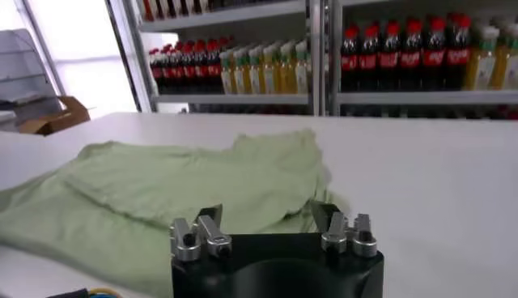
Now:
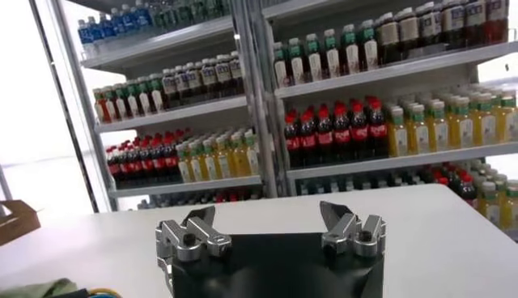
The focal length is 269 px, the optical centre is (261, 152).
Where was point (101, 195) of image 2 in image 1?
[143, 98]
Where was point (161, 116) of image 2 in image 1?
[206, 17]
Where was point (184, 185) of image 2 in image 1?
[225, 96]
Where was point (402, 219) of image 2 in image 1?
[482, 158]
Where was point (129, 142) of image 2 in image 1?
[171, 46]
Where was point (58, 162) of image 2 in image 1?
[106, 63]
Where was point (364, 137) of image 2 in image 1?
[437, 63]
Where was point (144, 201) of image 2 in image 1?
[184, 109]
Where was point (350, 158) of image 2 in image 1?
[412, 87]
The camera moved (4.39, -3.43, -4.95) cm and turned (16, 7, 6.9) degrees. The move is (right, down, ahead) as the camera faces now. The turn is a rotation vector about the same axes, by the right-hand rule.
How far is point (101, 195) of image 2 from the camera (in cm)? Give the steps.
Match in image 1: (143, 98)
Lens distortion: small
Corrected for the turn = (143, 98) rotated by (-16, -7, -6.9) degrees = (101, 190)
Disparity in y = 190 - 195 = -5 px, too small to triangulate
Estimated depth ≈ 233.4 cm
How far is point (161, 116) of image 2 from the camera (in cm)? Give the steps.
Match in image 1: (206, 17)
Lens distortion: small
Corrected for the turn = (206, 17) rotated by (-16, -7, -6.9) degrees = (166, 107)
Disparity in y = 107 - 116 = -9 px, too small to triangulate
Estimated depth ≈ 128.8 cm
